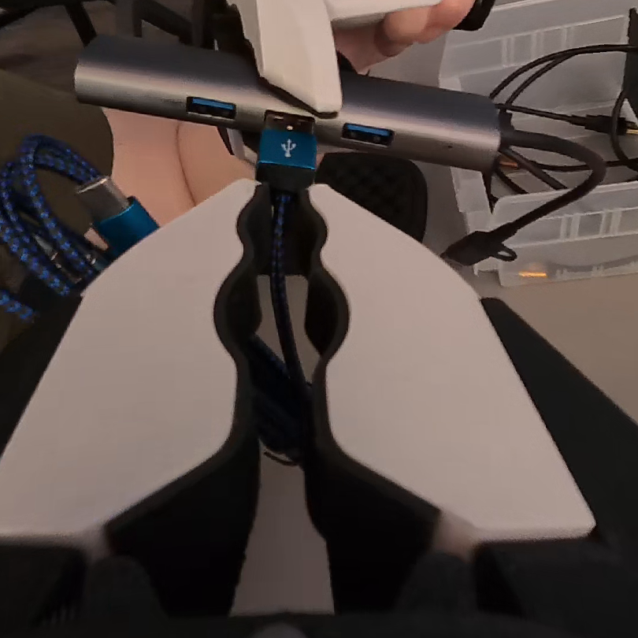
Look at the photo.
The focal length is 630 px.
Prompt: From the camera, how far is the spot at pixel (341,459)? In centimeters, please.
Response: The distance between the lens and the spot at pixel (341,459) is 7.5 centimeters.

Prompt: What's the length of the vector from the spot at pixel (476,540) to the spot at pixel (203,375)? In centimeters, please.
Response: The vector from the spot at pixel (476,540) to the spot at pixel (203,375) has a length of 3.7 centimeters.

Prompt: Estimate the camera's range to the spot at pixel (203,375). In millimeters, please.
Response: The camera sees the spot at pixel (203,375) at a depth of 84 millimeters.

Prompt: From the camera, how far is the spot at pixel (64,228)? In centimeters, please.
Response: The range from the camera to the spot at pixel (64,228) is 12.8 centimeters.

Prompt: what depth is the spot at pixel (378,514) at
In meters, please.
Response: The camera sees the spot at pixel (378,514) at a depth of 0.073 meters.

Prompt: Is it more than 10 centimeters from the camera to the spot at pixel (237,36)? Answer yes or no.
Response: yes

